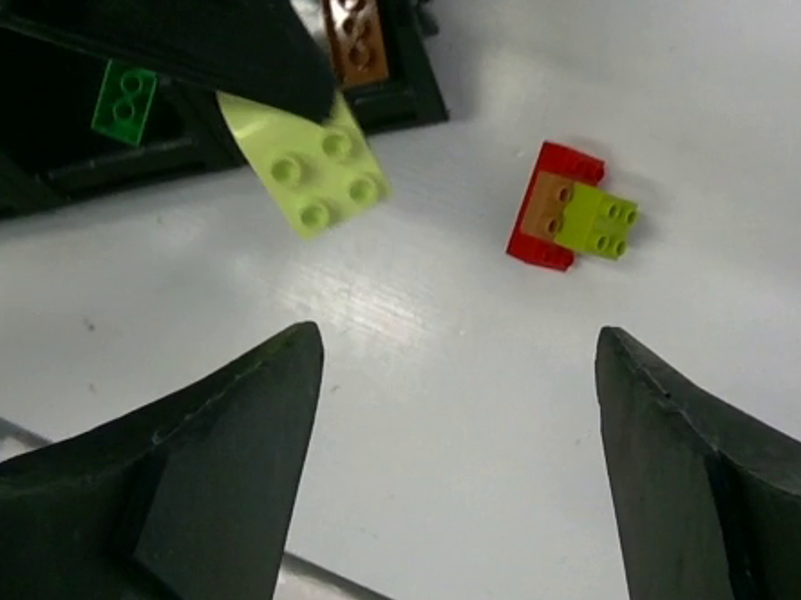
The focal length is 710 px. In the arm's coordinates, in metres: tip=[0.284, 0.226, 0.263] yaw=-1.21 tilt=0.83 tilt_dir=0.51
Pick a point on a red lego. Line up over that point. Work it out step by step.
Red lego: at (561, 159)
Going straight down, the gripper lands at: (546, 264)
Gap right in the picture ≈ 0.008 m
Gap up in the picture ≈ 0.055 m
Picture right, in the arm's axes = (cos(yaw), sin(yaw)) = (cos(-1.21), sin(-1.21)) = (0.353, -0.936)
Picture up, in the arm's axes = (-sin(yaw), cos(yaw)) = (0.936, 0.353)
Move = gap right × picture right + gap up × picture up = 0.008 × (0.353, -0.936) + 0.055 × (0.936, 0.353) = (0.054, 0.012) m
Target = tip + move = (0.284, 0.226) + (0.054, 0.012) = (0.338, 0.238) m
Distance to move = √(0.054² + 0.012²) = 0.055 m
Lined up to begin with (within 0.02 m)? 0.055 ≥ 0.02, so no
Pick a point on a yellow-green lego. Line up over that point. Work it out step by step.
Yellow-green lego: at (319, 172)
Going straight down, the gripper lands at: (546, 264)
Gap right in the picture ≈ -0.050 m
Gap up in the picture ≈ 0.039 m
Picture right, in the arm's axes = (cos(yaw), sin(yaw)) = (cos(-1.21), sin(-1.21)) = (0.353, -0.936)
Picture up, in the arm's axes = (-sin(yaw), cos(yaw)) = (0.936, 0.353)
Move = gap right × picture right + gap up × picture up = -0.050 × (0.353, -0.936) + 0.039 × (0.936, 0.353) = (0.019, 0.061) m
Target = tip + move = (0.284, 0.226) + (0.019, 0.061) = (0.303, 0.287) m
Distance to move = √(0.019² + 0.061²) = 0.064 m
Lined up to begin with (within 0.02 m)? 0.064 ≥ 0.02, so no
